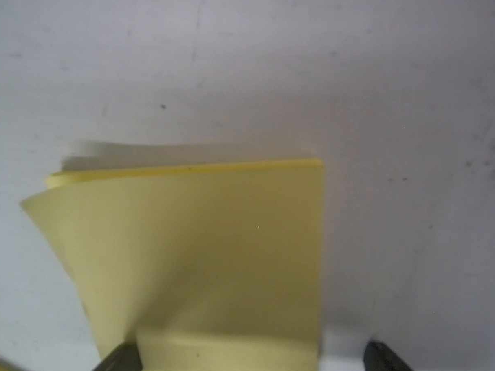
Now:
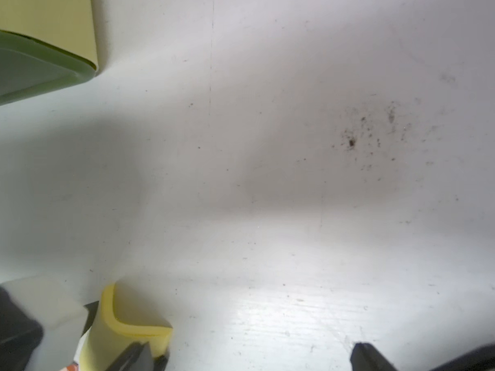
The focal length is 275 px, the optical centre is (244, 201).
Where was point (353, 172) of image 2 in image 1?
[492, 220]
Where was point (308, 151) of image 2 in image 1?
[423, 165]
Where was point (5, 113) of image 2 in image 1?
out of view
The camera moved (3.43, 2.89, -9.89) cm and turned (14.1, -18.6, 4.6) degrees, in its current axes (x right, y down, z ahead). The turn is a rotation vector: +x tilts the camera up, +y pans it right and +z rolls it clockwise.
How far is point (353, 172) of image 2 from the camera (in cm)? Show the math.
In image 1: (492, 220)
Lens distortion: small
Corrected for the turn = (492, 220) rotated by (-14.1, 18.6, -4.6) degrees = (763, 283)
Parallax in x = 763 - 353 = 410 px
Pixels from centre = 763 - 244 = 519 px
Depth = (focal length * move right - pixels from centre * move ahead) / parallax = (275 * 3.43 - 519 * (-9.89)) / 410 = (943.25 - (-5132.91)) / 410 = 6076.16 / 410 = 14.8 cm
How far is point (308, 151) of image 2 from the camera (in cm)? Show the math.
In image 1: (423, 165)
Lens distortion: small
Corrected for the turn = (423, 165) rotated by (-14.1, 18.6, -4.6) degrees = (586, 210)
Parallax in x = 586 - 308 = 278 px
Pixels from centre = 586 - 244 = 342 px
Depth = (focal length * move right - pixels from centre * move ahead) / parallax = (275 * 3.43 - 342 * (-9.89)) / 278 = (943.25 - (-3382.38)) / 278 = 4325.63 / 278 = 15.6 cm
